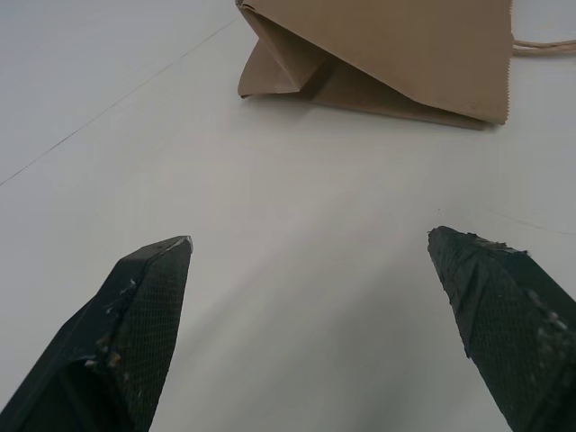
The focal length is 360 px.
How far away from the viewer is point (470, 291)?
82 millimetres

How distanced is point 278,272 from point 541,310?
0.397ft

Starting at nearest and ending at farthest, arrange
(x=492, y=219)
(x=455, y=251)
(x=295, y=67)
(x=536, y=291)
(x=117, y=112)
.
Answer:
(x=536, y=291) → (x=455, y=251) → (x=492, y=219) → (x=295, y=67) → (x=117, y=112)

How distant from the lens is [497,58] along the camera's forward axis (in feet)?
0.663

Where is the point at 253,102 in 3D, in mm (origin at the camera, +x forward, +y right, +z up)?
(239, -23, 78)

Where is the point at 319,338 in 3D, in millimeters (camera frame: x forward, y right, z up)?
(148, 13, -50)

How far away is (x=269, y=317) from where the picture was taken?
16.0 cm

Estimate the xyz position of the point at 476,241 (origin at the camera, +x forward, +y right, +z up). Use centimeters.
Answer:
(8.4, 4.5, -0.6)

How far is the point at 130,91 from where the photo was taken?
28.5 centimetres

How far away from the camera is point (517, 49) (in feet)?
0.696

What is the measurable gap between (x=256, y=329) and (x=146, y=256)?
9.3 cm

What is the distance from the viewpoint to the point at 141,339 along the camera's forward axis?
0.222 feet

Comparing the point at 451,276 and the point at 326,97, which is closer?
the point at 451,276

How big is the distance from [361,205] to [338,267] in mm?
36

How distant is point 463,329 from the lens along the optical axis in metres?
0.086

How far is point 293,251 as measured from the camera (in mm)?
175

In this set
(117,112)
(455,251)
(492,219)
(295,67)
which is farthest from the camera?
(117,112)

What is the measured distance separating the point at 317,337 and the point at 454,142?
0.124 metres

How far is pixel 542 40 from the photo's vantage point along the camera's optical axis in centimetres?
21.2

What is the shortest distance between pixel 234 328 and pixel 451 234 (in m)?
0.106

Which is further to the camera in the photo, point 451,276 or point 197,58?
point 197,58

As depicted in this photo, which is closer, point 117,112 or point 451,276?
point 451,276

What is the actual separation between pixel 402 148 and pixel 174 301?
0.492ft
